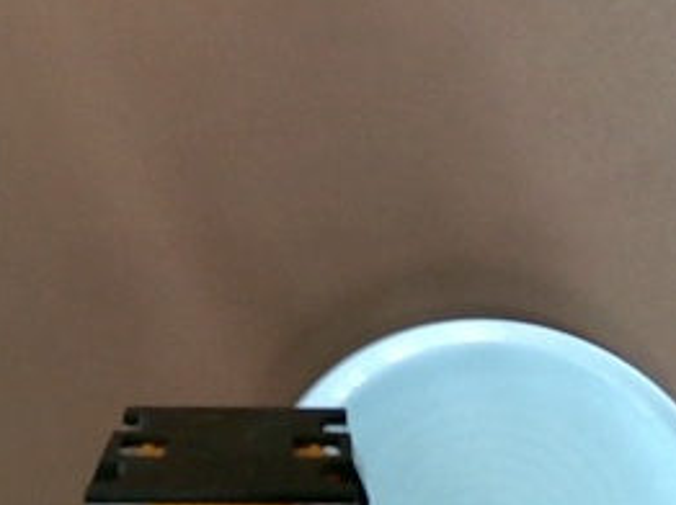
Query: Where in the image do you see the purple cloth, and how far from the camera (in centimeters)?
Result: no purple cloth visible
Query: For this image, determine the depth of the surface at <163, 369>. (Unit: centimeters)
Result: approximately 42.3 centimetres
